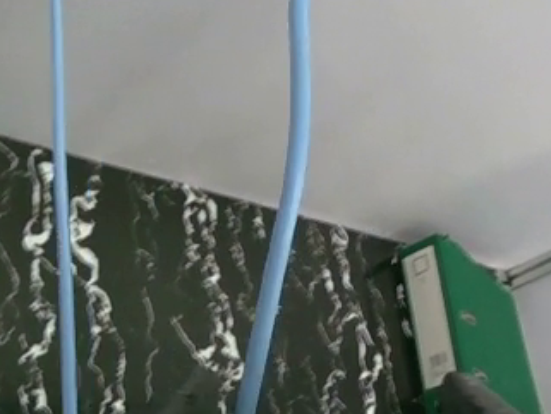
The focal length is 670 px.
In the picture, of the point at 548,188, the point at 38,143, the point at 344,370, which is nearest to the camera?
the point at 38,143

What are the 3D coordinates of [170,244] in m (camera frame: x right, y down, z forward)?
(-0.104, 0.039, 0.687)

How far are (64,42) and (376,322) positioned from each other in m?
0.492

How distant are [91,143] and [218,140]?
119 millimetres

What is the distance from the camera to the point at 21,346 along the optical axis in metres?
0.541

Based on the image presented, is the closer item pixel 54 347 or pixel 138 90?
pixel 54 347

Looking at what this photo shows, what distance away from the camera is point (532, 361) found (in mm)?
1124

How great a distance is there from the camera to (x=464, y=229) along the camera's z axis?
971 millimetres

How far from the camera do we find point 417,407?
0.805 metres

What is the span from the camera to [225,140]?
2.246ft

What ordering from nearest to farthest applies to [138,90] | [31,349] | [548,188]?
[31,349] → [138,90] → [548,188]

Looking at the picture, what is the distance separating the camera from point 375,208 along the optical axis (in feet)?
2.849

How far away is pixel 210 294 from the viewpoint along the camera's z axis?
0.687 meters

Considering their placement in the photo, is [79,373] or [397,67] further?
[397,67]

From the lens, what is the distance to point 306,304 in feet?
2.522

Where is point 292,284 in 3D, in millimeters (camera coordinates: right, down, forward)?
(21, 90, 770)

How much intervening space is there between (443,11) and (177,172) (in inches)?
12.43

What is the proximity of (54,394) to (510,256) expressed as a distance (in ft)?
2.672

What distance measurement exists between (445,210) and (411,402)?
268 millimetres

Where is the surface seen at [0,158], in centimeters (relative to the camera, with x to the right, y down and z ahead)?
(-23.8, -4.0, 61.6)

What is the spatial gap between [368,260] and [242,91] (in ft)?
1.141

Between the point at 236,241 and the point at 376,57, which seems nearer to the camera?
the point at 376,57

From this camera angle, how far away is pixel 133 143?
26.32 inches
